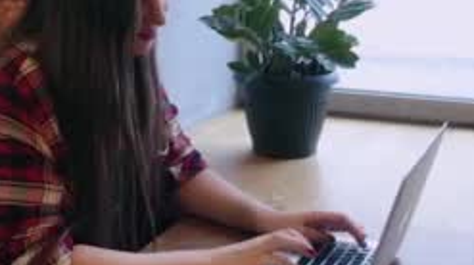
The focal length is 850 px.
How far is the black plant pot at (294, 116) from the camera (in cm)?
189.6
